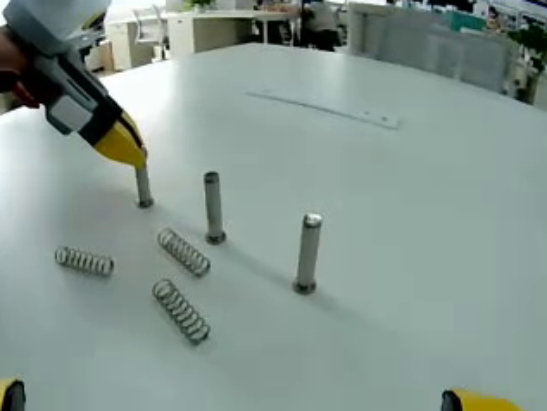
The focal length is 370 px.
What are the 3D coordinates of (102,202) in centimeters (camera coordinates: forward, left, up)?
(33.9, 17.0, 0.3)

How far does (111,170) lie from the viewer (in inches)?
15.76

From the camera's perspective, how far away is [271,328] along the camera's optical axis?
222mm

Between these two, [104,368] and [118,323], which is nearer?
[104,368]

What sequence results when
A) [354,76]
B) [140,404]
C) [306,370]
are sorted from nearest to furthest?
[140,404]
[306,370]
[354,76]

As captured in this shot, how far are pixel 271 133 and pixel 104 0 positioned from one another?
30.0 centimetres

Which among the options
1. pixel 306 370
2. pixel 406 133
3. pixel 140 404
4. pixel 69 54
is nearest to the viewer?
pixel 140 404

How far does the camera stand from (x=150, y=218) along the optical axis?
0.320 metres

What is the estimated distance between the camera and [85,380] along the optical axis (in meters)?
0.175

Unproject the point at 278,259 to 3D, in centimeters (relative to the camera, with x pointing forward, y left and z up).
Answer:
(27.9, -0.4, -4.2)

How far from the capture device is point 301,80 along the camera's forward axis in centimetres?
77.4

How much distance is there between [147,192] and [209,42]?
386.7 centimetres

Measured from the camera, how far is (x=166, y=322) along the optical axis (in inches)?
8.70

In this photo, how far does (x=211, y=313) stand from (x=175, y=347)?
0.035 metres

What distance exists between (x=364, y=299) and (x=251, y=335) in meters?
0.085

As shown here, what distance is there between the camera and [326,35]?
12.630 feet

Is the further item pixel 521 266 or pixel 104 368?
pixel 521 266

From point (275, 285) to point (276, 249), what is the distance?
1.56 inches

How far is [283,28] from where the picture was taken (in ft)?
12.803

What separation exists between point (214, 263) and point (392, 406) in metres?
0.164

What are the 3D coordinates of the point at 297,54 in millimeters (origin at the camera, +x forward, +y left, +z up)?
(1084, -86, 473)

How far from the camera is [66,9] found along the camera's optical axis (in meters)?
0.209

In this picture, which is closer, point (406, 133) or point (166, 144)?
point (166, 144)
